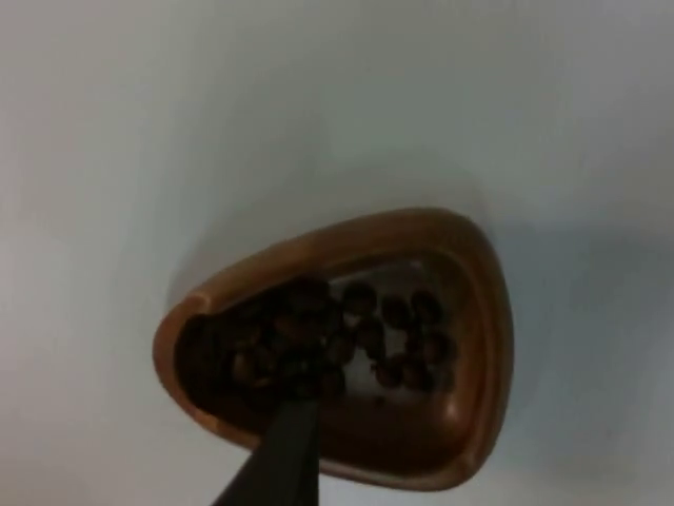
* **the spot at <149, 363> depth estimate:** 19.9cm
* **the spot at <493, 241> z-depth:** 18.9cm
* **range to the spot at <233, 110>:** 18.6cm
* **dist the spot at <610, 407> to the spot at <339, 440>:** 8.3cm
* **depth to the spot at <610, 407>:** 19.6cm
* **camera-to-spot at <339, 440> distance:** 18.3cm
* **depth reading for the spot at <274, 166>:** 18.8cm
